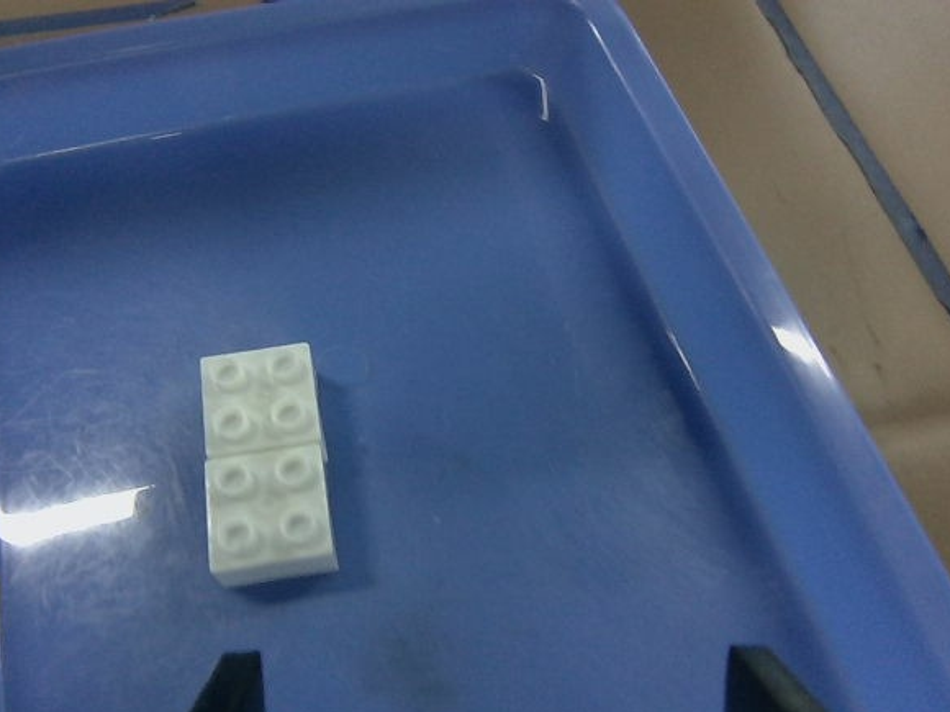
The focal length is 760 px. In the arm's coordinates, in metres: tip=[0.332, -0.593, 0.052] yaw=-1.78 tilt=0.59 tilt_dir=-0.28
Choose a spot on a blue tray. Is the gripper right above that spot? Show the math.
Blue tray: at (606, 473)
Spot straight below the gripper: (472, 700)
Error right in the image ≈ 0.043 m
Error up in the image ≈ 0.063 m
Image right, in the arm's axes = (cos(yaw), sin(yaw)) = (cos(-1.78), sin(-1.78)) = (-0.208, -0.978)
Image up, in the arm's axes = (-sin(yaw), cos(yaw)) = (0.978, -0.208)
Move = error right × image right + error up × image up = 0.043 × (-0.208, -0.978) + 0.063 × (0.978, -0.208) = (0.053, -0.055) m
Goal = tip + move = (0.332, -0.593) + (0.053, -0.055) = (0.385, -0.648) m
Distance to move = √(0.053² + (-0.055)²) = 0.076 m
Lined up (within 0.02 m)? 0.076 ≥ 0.02, so no
